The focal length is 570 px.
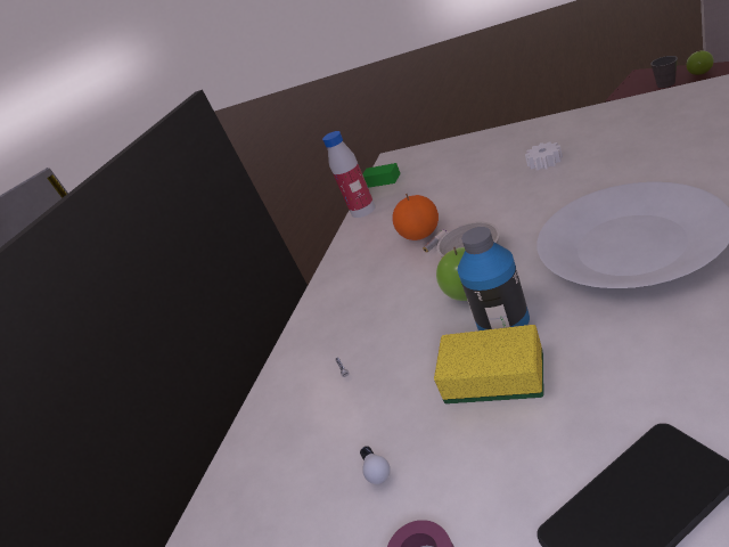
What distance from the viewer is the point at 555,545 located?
16.72 inches

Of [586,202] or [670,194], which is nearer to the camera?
[670,194]

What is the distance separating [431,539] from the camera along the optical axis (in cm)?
45.9

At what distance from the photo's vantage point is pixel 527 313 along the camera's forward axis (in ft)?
2.06

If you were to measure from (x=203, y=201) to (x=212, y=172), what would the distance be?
74 millimetres

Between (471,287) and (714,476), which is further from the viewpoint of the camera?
(471,287)

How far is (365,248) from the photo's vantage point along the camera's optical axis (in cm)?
88.7

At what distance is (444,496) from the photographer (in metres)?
0.50

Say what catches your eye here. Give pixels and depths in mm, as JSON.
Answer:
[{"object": "sponge", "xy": [490, 365], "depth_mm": 549}, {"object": "block", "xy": [382, 174], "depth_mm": 1030}, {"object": "bottle", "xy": [349, 176], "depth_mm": 933}, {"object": "gear", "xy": [543, 155], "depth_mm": 872}]

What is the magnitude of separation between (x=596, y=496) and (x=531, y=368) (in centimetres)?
12.2

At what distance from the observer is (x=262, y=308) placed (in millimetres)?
1305

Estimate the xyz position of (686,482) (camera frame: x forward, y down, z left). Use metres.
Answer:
(0.426, 0.155, -0.239)

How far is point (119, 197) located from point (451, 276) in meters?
0.62

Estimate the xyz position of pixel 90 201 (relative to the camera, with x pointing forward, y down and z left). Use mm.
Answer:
(927, -117, 443)

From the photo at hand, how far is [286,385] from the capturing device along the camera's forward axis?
69.6 centimetres

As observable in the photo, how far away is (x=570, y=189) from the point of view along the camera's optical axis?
0.81 m

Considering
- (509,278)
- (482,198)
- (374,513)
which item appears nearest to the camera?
(374,513)

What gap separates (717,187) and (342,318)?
1.607ft
